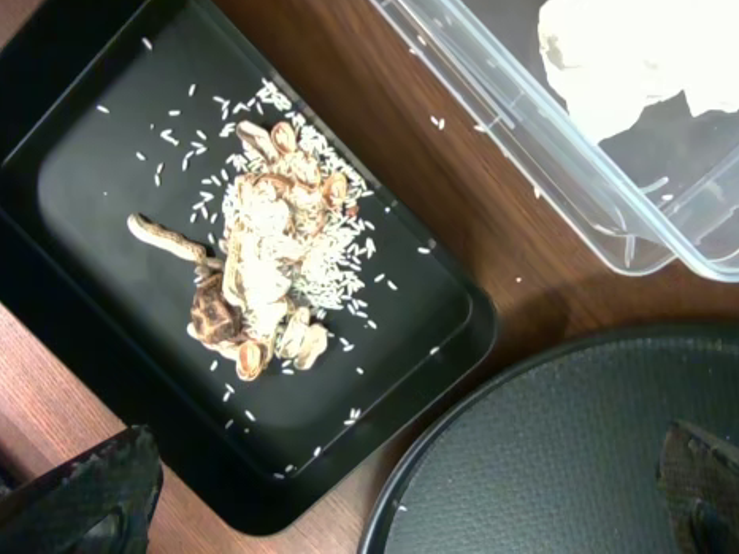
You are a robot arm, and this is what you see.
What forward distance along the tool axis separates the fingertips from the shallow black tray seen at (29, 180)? 21.4 centimetres
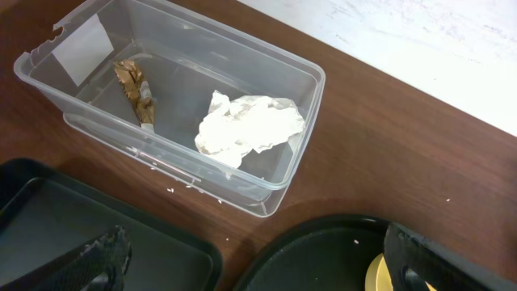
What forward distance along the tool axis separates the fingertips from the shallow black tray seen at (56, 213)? 17.0 centimetres
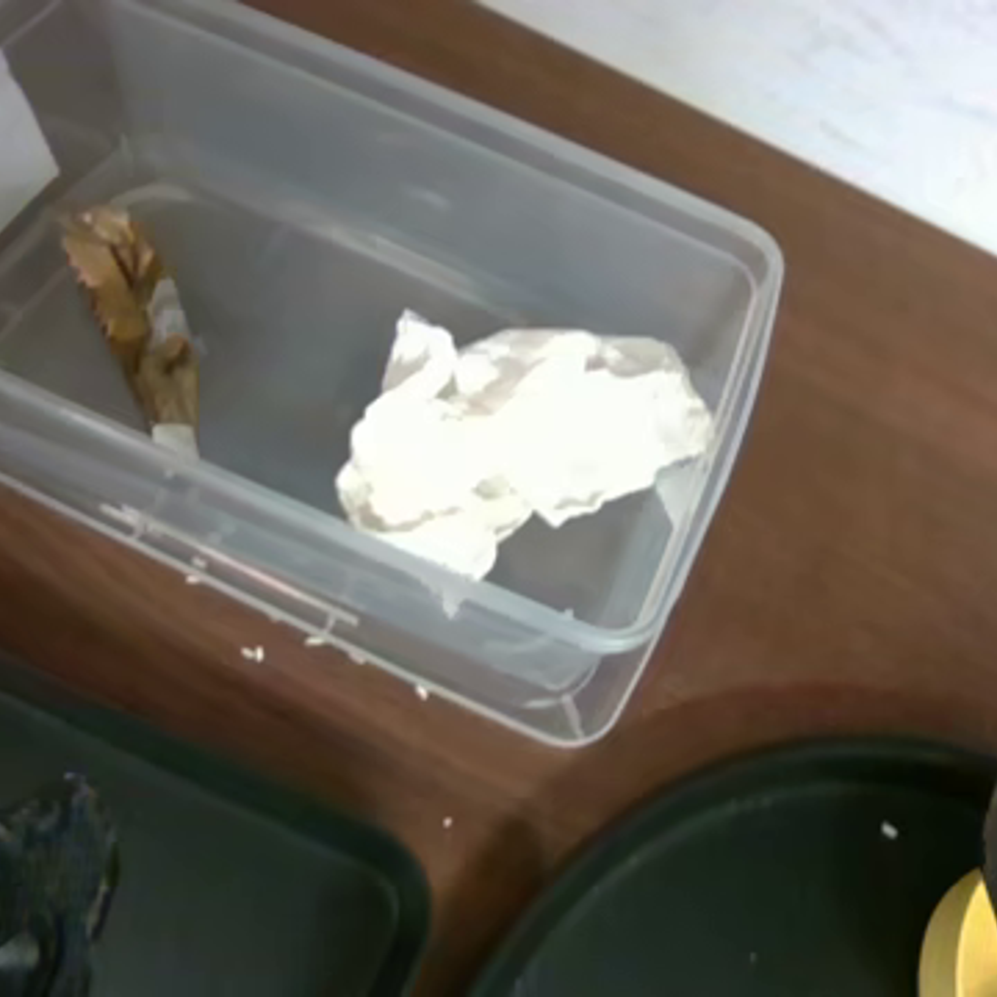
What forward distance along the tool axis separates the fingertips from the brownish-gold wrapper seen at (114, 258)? 32.3 centimetres
